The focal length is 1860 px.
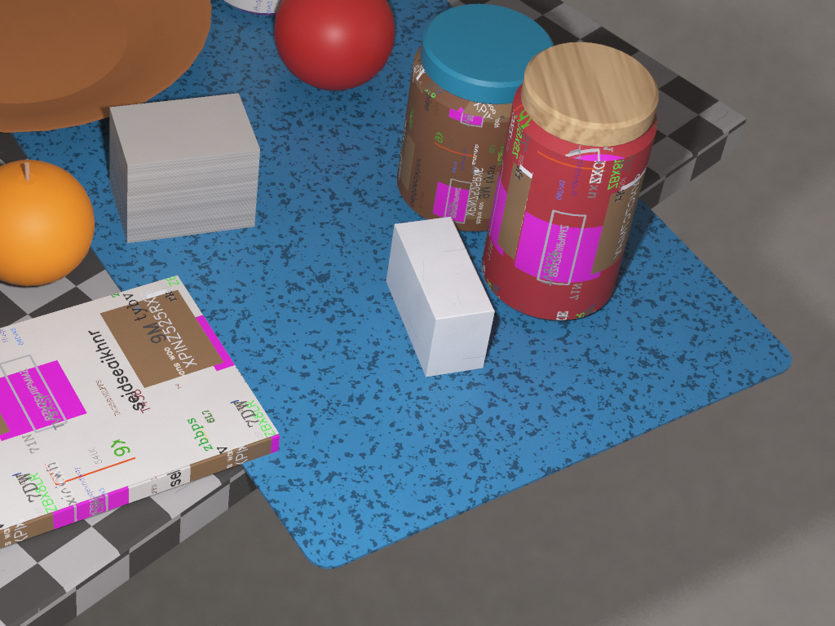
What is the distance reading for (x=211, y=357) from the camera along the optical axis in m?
0.943

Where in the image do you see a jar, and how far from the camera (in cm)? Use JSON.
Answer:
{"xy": [463, 110], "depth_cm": 98.2}

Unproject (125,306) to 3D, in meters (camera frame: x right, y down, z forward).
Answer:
(-0.150, -0.004, 0.961)

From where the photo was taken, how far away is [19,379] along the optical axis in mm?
918

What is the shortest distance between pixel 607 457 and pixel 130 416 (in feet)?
3.669

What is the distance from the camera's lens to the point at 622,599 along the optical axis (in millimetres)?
1843

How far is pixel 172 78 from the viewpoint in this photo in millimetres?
1074

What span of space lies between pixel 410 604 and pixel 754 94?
0.959 m

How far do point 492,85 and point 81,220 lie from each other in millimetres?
224

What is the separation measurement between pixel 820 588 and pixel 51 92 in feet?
3.570

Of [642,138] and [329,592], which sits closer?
[642,138]

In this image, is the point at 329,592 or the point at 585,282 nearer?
the point at 585,282

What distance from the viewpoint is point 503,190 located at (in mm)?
967

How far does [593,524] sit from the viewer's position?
1.905 m

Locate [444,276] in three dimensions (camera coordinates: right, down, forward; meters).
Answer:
(0.014, -0.019, 0.958)

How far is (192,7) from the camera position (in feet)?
3.704

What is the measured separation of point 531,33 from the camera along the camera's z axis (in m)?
1.005

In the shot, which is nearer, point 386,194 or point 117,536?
point 117,536
